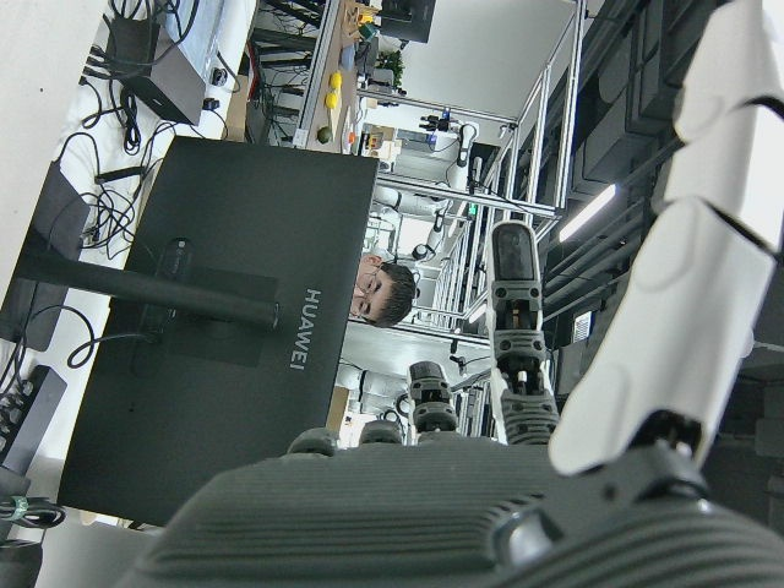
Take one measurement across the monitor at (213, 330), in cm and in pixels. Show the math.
Real size ~ 31.8 cm
Edges: (110, 308), (338, 358)
Apparent size = sqrt((338 - 110)**2 + (358 - 308)**2) = 233 px
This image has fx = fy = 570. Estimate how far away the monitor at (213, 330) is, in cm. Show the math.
Distance from the camera = focal length * real size / apparent size = 570 * 31.8 / 233 = 77.8 cm
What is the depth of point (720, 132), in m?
0.14
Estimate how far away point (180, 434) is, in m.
0.71
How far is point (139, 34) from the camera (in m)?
0.83
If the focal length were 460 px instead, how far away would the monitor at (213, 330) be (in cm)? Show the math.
Distance from the camera = focal length * real size / apparent size = 460 * 31.8 / 233 = 62.8 cm
